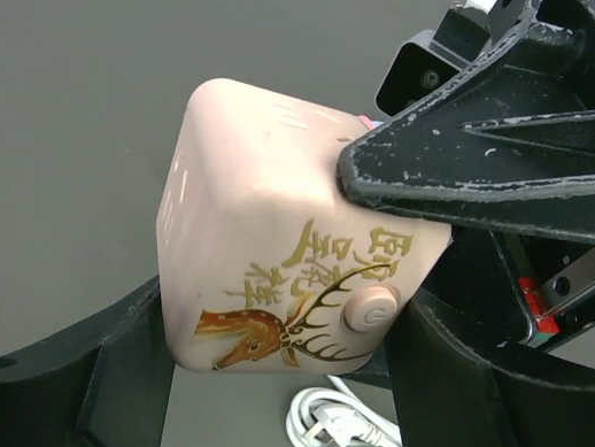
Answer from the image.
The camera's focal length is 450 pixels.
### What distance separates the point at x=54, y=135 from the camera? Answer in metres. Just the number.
0.438

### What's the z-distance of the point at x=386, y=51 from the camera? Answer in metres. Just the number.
0.567

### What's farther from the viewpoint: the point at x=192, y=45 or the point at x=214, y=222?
point at x=192, y=45

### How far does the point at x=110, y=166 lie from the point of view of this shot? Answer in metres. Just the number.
0.436

